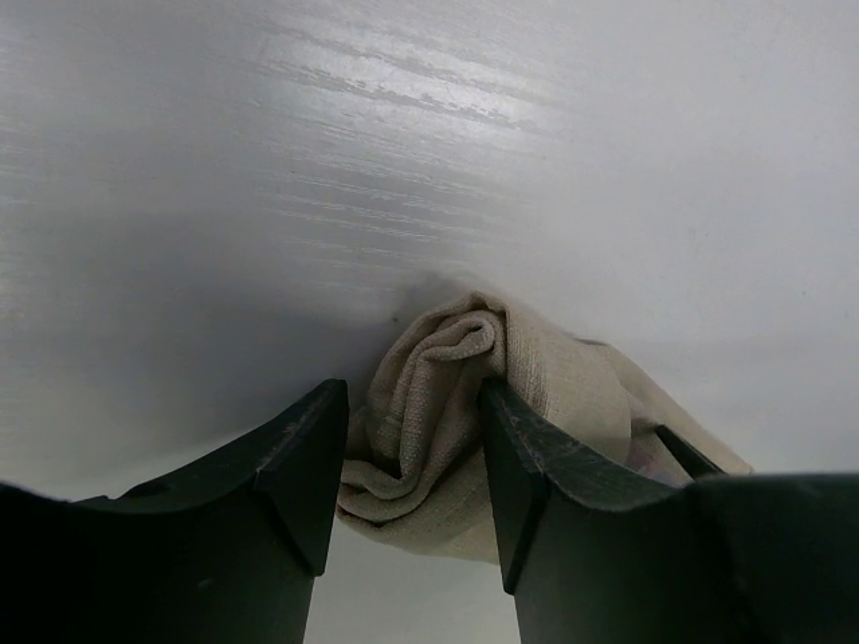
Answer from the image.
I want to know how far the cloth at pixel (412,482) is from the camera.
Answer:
~5.6 inches
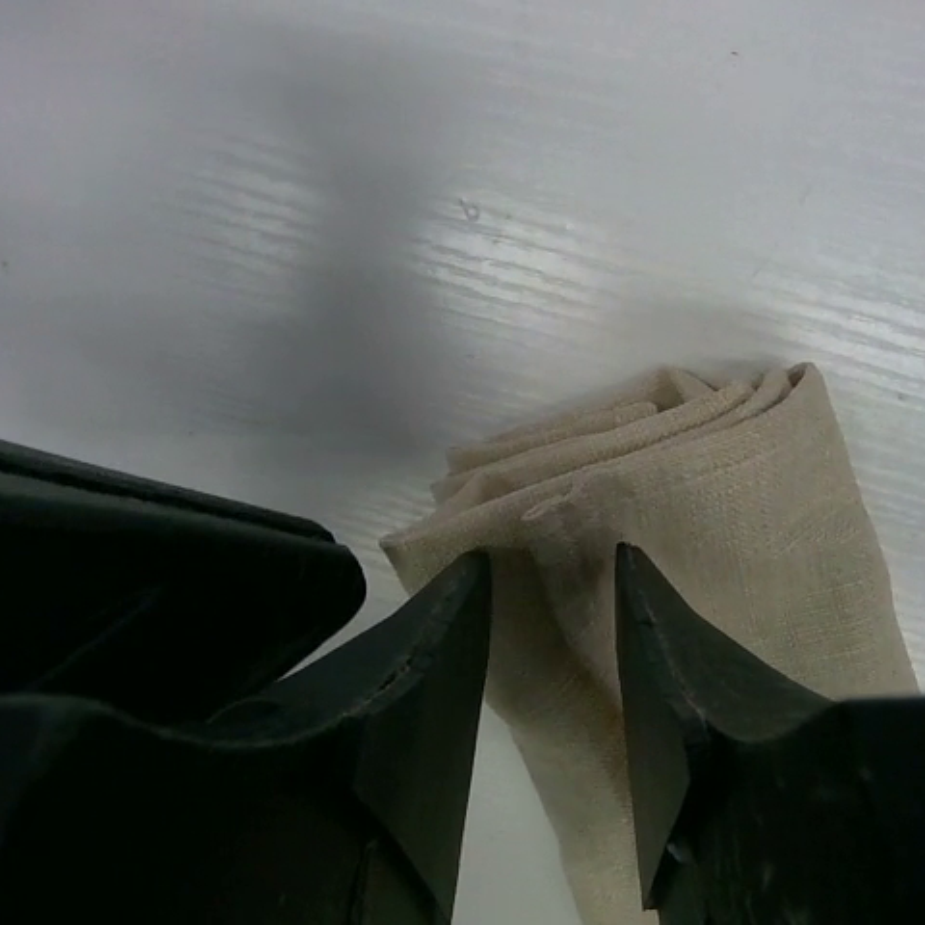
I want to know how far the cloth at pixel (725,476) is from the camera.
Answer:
~6.3 inches
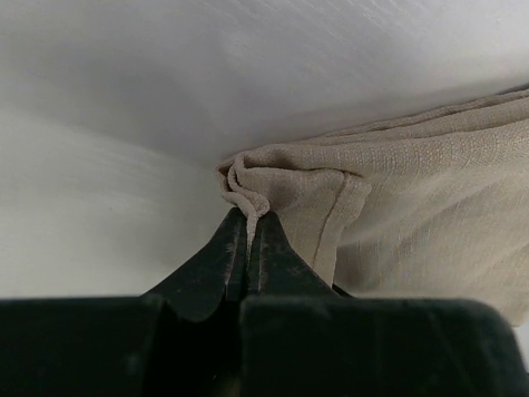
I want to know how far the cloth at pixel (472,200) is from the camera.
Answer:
~7.7 inches
